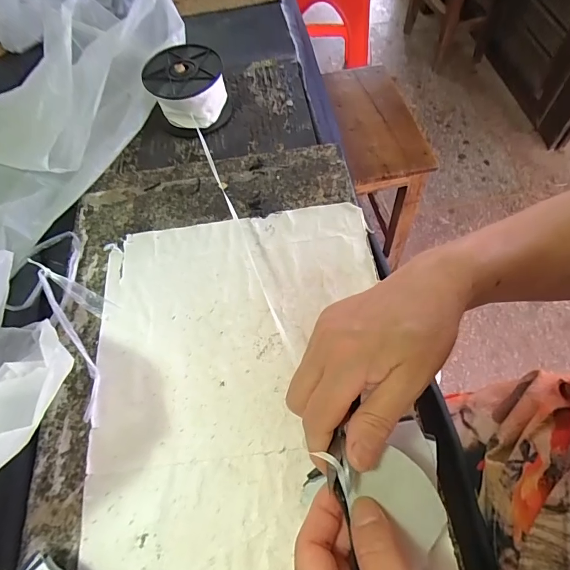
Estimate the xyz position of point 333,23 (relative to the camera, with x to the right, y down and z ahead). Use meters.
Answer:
(0.194, -1.051, 1.600)

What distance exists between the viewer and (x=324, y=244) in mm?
388

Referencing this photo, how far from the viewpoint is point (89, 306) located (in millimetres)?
369

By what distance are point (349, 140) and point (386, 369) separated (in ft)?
2.23

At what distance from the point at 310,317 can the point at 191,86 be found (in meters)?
0.30

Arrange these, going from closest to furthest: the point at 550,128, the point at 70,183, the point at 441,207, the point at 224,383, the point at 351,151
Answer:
the point at 224,383
the point at 70,183
the point at 351,151
the point at 441,207
the point at 550,128

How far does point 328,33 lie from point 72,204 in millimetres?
1612

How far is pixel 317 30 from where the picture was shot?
5.408 ft

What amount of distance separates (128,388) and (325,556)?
203mm

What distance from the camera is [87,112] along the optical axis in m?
0.43

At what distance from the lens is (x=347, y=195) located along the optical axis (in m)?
0.42

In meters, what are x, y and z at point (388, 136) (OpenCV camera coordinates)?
(0.211, -0.300, 0.805)

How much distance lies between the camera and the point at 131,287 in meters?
0.38

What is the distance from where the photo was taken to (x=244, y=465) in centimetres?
29.5

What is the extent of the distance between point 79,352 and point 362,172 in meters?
0.60

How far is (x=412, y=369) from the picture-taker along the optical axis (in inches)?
8.71

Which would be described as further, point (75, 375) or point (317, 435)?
point (75, 375)

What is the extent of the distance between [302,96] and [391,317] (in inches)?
15.14

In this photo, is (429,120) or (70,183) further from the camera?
(429,120)

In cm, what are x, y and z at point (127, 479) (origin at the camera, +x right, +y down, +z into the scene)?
(-11.7, 14.4, 29.5)

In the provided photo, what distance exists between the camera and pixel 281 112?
497mm

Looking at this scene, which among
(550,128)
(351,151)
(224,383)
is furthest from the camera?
(550,128)

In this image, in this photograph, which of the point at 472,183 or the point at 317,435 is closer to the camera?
the point at 317,435
